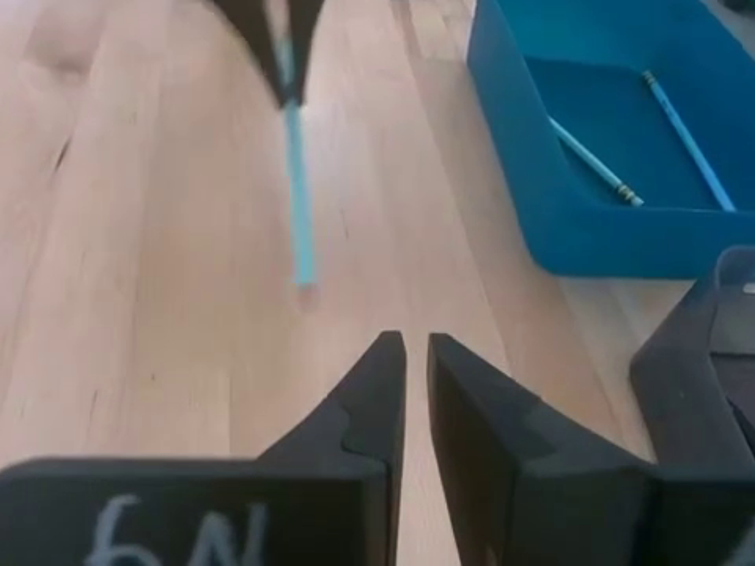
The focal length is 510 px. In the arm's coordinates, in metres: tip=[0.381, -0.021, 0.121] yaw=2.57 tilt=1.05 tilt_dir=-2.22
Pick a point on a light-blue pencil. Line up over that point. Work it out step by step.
Light-blue pencil: pixel (298, 205)
Where the gripper would land: (347, 520)
Gap right in the picture ≈ -0.035 m
Gap up in the picture ≈ 0.171 m
Picture right, in the arm's axes = (cos(yaw), sin(yaw)) = (cos(2.57), sin(2.57)) = (-0.841, 0.541)
Picture up, in the arm's axes = (-sin(yaw), cos(yaw)) = (-0.541, -0.841)
Move = gap right · picture right + gap up · picture up = -0.035 · (-0.841, 0.541) + 0.171 · (-0.541, -0.841) = (-0.063, -0.163) m
Target = tip + move = (0.381, -0.021) + (-0.063, -0.163) = (0.318, -0.184) m
Length of the move = √((-0.063)² + (-0.163)²) = 0.175 m
Already lined up (within 0.02 m)? 0.175 ≥ 0.02, so no
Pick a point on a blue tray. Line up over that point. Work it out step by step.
Blue tray: pixel (578, 236)
Where the gripper would land: (347, 520)
Gap right in the picture ≈ 0.117 m
Gap up in the picture ≈ 0.137 m
Picture right, in the arm's axes = (cos(yaw), sin(yaw)) = (cos(2.57), sin(2.57)) = (-0.841, 0.541)
Picture up, in the arm's axes = (-sin(yaw), cos(yaw)) = (-0.541, -0.841)
Move = gap right · picture right + gap up · picture up = 0.117 · (-0.841, 0.541) + 0.137 · (-0.541, -0.841) = (-0.173, -0.052) m
Target = tip + move = (0.381, -0.021) + (-0.173, -0.052) = (0.208, -0.073) m
Length of the move = √((-0.173)² + (-0.052)²) = 0.181 m
Already lined up (within 0.02 m)? 0.181 ≥ 0.02, so no
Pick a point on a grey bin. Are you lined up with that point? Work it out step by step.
Grey bin: pixel (743, 370)
Where the gripper would land: (347, 520)
Gap right in the picture ≈ 0.216 m
Gap up in the picture ≈ 0.083 m
Picture right, in the arm's axes = (cos(yaw), sin(yaw)) = (cos(2.57), sin(2.57)) = (-0.841, 0.541)
Picture up, in the arm's axes = (-sin(yaw), cos(yaw)) = (-0.541, -0.841)
Move = gap right · picture right + gap up · picture up = 0.216 · (-0.841, 0.541) + 0.083 · (-0.541, -0.841) = (-0.227, 0.047) m
Target = tip + move = (0.381, -0.021) + (-0.227, 0.047) = (0.154, 0.026) m
Length of the move = √((-0.227)² + 0.047²) = 0.232 m
Lined up (within 0.02 m)? 0.232 ≥ 0.02, so no
